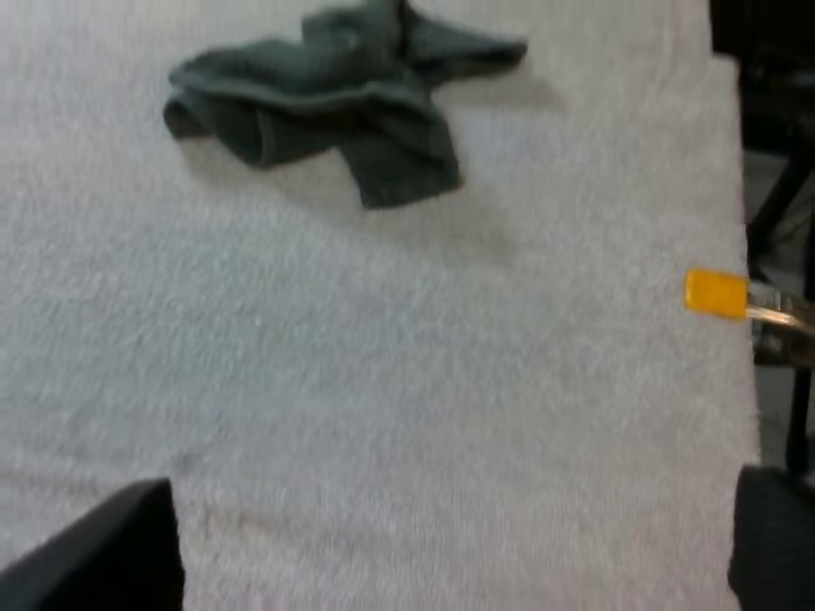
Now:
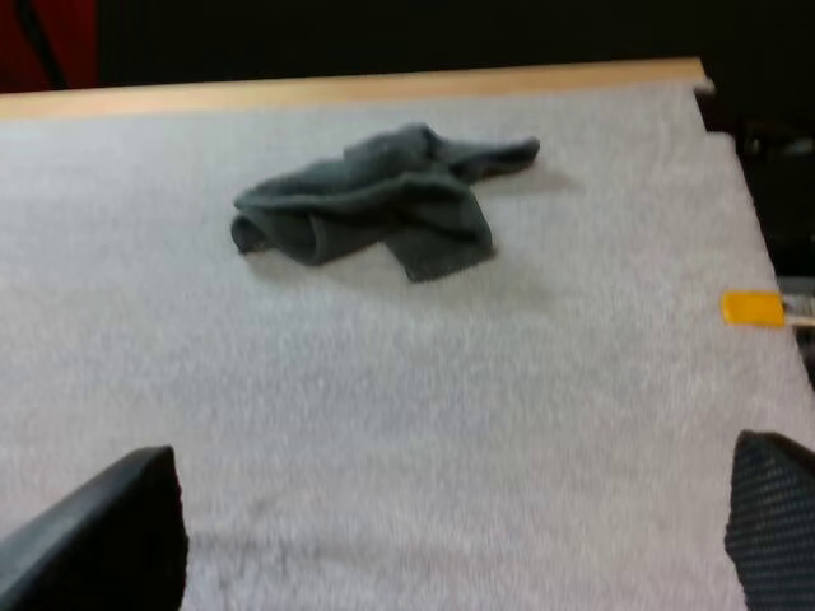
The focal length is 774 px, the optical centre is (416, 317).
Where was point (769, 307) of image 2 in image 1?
[734, 294]
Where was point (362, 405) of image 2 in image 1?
[300, 354]
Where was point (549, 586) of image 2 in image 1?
[468, 581]
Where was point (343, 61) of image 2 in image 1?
out of view
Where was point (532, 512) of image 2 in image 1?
[462, 500]
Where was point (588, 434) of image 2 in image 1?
[528, 418]
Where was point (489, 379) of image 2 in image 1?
[436, 341]
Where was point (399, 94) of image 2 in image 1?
out of view
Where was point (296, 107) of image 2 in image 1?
out of view
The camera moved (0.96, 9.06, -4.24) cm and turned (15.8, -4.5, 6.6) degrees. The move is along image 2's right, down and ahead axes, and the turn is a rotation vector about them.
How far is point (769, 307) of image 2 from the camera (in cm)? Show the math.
Match in image 1: (734, 294)
Lens distortion: small
With the camera's turn undone = (734, 294) rotated by (-15.8, 4.5, -6.6) degrees = (824, 471)
Parallax in y = 471 - 307 = 164 px
Pixels from centre = 471 - 317 = 154 px
Depth = (focal length × move down - pixels from centre × move ahead) / parallax = (774 × 9.06 - 154 × (-4.24)) / 164 = (7012.44 - (-652.96)) / 164 = 7665.4 / 164 = 46.7 cm
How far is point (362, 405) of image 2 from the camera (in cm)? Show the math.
Match in image 1: (300, 354)
Lens distortion: small
With the camera's turn undone = (300, 354) rotated by (-15.8, 4.5, -6.6) degrees = (375, 585)
Parallax in y = 585 - 405 = 180 px
Pixels from centre = 585 - 317 = 268 px
Depth = (focal length × move down - pixels from centre × move ahead) / parallax = (774 × 9.06 - 268 × (-4.24)) / 180 = (7012.44 - (-1136.32)) / 180 = 8148.76 / 180 = 45.3 cm
